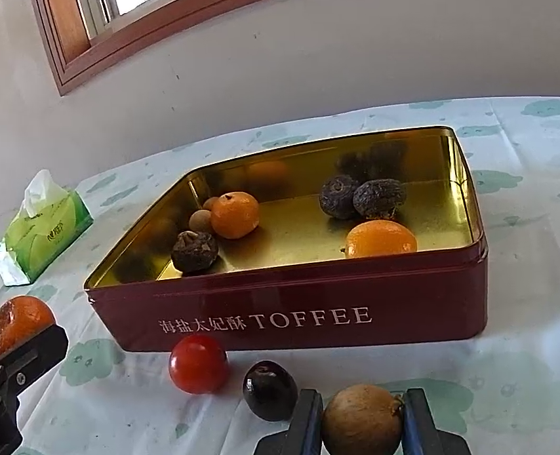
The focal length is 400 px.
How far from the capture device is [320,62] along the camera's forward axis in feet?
2.23

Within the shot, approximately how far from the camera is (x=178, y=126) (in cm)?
85.7

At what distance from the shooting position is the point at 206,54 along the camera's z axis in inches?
29.49

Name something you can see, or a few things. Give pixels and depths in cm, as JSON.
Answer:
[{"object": "small brown fruit", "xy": [362, 425], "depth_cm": 9.9}, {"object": "dark plum", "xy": [269, 389], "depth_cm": 16.4}, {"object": "red tomato", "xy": [197, 364], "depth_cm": 18.9}]

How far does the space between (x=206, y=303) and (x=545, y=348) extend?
0.17 meters

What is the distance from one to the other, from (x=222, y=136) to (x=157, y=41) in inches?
12.15

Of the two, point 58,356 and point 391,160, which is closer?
point 58,356

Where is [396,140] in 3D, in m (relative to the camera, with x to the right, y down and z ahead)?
(0.091, -0.072, 0.313)

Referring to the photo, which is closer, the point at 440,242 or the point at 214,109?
the point at 440,242

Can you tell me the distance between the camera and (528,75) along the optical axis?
21.53 inches

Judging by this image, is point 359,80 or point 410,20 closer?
point 410,20

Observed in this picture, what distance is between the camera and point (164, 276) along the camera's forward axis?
0.32 meters

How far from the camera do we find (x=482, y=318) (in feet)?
0.56

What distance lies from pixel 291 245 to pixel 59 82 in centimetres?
93.9

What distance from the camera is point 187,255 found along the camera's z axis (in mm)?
299

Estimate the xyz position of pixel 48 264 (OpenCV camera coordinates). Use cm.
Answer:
(-30.6, 3.3, 46.6)

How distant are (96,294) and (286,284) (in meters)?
0.13

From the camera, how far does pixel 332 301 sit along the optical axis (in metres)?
0.18
